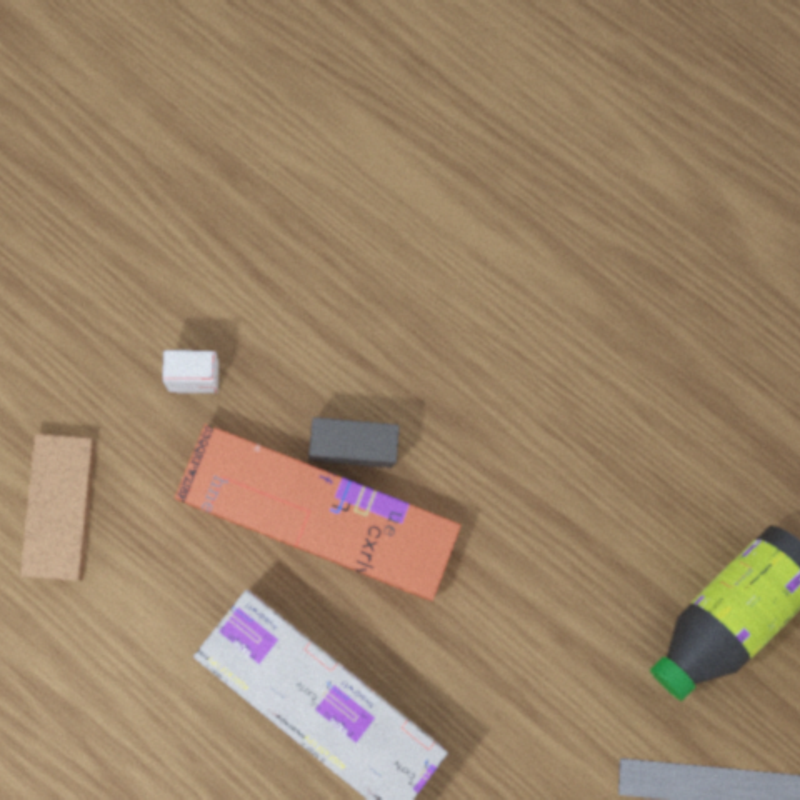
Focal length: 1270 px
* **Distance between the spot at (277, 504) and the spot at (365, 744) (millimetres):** 175
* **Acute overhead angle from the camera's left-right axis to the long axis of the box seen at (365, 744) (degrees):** 38
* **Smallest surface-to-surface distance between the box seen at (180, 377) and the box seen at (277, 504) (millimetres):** 27
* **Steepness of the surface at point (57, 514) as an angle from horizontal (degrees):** 0
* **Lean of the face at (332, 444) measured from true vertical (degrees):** 90
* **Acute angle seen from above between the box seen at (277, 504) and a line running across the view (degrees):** 21
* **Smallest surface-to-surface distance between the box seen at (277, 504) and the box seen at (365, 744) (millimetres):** 41
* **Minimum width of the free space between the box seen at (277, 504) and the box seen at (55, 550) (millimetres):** 64
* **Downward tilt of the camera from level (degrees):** 80
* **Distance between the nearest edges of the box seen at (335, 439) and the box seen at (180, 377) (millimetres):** 73
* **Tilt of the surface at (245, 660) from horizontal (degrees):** 0
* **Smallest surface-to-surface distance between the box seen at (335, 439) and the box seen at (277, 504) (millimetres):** 5
